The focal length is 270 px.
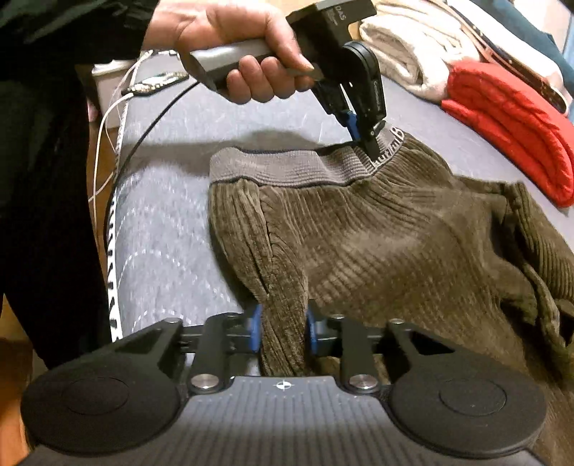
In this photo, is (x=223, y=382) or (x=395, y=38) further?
(x=395, y=38)

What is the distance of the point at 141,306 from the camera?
0.175 m

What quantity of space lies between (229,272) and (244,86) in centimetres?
15.6

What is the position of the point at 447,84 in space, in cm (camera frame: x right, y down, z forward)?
(56.1, -54.9, 68.6)

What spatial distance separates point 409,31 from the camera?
2.348 ft

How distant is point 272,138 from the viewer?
1.235 feet

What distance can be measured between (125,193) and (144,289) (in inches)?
5.19

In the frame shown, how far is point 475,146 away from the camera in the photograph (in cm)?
57.9

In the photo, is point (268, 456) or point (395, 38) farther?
point (395, 38)

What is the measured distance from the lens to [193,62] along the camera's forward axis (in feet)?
0.594

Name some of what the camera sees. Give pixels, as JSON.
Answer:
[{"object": "grey lettered waistband", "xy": [280, 172]}, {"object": "folded red garment", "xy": [509, 129]}]

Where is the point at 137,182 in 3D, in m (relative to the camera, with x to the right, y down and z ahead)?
(-0.170, -0.069, 0.270)

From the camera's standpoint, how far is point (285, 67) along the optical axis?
19.7 centimetres

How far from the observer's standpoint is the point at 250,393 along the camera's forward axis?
5.4 cm

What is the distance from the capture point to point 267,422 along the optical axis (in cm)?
4.5

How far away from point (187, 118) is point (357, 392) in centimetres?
45.4

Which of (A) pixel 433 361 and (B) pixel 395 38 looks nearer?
(A) pixel 433 361

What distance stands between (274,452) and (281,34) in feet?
0.837
